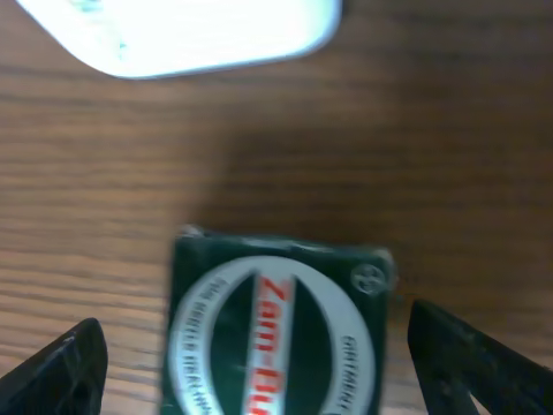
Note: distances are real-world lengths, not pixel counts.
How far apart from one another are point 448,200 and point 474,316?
37 millimetres

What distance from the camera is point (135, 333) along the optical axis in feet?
0.44

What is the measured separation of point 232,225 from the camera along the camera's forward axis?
13.3 cm

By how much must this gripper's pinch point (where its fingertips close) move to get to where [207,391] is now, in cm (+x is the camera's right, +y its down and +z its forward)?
(-0.8, 0.8, -0.9)

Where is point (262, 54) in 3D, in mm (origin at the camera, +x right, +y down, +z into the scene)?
(-5, -53, 128)

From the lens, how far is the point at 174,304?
90 mm

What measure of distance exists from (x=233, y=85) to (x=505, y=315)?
0.386ft

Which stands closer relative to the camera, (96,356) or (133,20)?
(96,356)

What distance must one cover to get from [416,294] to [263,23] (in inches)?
3.86

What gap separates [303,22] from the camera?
0.12 m

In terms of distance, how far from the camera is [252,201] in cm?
13.3

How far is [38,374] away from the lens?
0.205 ft

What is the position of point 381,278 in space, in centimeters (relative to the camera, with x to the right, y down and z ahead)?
(2.4, 1.6, 8.8)

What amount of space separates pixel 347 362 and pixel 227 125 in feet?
0.29

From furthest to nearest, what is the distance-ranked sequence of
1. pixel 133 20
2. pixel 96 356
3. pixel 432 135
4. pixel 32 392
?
pixel 432 135 > pixel 133 20 > pixel 96 356 > pixel 32 392

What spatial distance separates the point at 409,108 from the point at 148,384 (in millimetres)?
133

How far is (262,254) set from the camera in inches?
3.50

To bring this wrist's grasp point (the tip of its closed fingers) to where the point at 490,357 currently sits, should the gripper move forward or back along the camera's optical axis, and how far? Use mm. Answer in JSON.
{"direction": "back", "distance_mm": 26}

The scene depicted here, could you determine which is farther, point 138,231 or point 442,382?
point 138,231

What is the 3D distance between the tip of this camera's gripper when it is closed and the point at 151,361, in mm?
58

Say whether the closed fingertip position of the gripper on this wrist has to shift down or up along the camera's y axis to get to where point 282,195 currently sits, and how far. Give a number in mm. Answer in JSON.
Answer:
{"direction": "up", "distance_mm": 39}

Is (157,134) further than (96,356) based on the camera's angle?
Yes

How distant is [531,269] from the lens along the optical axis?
120 millimetres

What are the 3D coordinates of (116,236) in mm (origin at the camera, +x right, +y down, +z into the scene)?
(-61, 11, 138)

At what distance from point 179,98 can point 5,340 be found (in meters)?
0.12

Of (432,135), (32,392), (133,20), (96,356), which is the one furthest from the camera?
(432,135)

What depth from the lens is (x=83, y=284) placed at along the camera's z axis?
13.8cm
